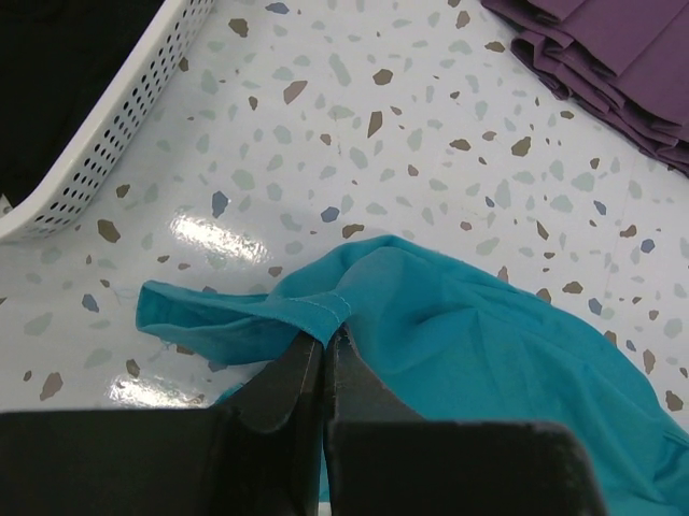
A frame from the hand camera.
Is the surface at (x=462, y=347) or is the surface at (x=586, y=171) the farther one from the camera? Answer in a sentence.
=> In terms of distance to the camera, between the surface at (x=462, y=347) and the surface at (x=586, y=171) the larger belongs to the surface at (x=586, y=171).
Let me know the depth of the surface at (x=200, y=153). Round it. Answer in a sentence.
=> The surface at (x=200, y=153) lies at roughly 34 centimeters from the camera.
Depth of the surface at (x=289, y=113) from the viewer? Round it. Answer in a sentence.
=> From the viewpoint of this photo, the surface at (x=289, y=113) is 35 centimeters away.
